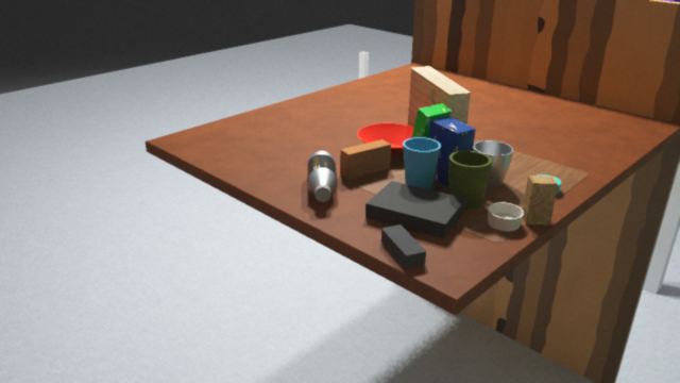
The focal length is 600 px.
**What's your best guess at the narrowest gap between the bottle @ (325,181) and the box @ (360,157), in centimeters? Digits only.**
1.3

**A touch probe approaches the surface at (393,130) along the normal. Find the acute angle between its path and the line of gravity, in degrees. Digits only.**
42

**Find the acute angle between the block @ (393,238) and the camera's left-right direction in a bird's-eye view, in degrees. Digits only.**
68

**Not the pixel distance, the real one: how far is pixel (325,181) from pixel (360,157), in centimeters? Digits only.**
13.5

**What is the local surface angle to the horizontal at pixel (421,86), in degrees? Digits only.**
90

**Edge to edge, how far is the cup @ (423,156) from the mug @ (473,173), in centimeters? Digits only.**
2.3

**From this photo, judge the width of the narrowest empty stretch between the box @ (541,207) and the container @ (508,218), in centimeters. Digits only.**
0.8

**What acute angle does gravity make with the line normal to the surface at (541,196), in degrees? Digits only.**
90

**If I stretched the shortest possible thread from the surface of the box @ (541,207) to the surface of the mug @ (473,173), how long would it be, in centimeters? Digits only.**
7.0

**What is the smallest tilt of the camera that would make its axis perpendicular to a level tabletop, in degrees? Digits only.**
63

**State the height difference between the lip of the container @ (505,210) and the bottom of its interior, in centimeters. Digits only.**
1.9

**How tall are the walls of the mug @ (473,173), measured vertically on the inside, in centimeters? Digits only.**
8.2

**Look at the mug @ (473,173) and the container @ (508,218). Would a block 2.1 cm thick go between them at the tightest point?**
yes

